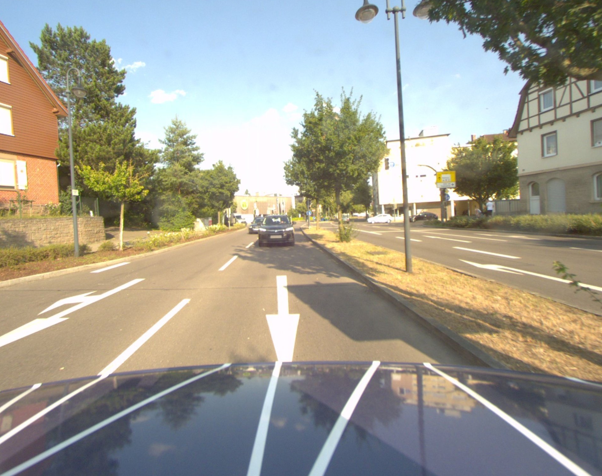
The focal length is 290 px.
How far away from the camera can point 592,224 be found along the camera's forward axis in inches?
579

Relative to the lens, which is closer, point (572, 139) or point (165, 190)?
point (572, 139)

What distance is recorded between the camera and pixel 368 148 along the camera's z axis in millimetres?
11424

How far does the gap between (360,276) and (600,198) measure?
743 inches

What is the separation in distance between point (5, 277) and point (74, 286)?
2.13 metres

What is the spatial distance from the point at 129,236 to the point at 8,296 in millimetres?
17900

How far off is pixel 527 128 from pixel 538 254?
1479 centimetres

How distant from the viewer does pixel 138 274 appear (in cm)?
862

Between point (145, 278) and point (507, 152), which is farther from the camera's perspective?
point (507, 152)

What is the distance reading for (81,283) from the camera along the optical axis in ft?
24.5

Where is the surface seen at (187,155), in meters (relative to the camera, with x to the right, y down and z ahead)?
(-11.46, -8.20, 27.42)

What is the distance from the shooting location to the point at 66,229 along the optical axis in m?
15.3

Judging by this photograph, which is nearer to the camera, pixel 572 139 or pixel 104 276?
pixel 104 276

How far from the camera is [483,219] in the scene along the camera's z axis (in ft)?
73.4

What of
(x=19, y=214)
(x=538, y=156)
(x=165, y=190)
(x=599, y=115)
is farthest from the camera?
(x=165, y=190)

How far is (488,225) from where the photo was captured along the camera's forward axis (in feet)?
70.4

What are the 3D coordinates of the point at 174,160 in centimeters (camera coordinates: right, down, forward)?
(-1294, -784, 2779)

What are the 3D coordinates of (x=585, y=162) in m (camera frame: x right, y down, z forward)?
(16.30, -4.43, 17.88)

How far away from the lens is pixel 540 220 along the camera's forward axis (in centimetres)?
1759

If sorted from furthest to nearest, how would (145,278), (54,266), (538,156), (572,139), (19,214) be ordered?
(538,156)
(572,139)
(19,214)
(54,266)
(145,278)

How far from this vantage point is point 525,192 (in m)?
22.1

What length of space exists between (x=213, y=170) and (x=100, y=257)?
1954 centimetres

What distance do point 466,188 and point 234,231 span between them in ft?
87.1
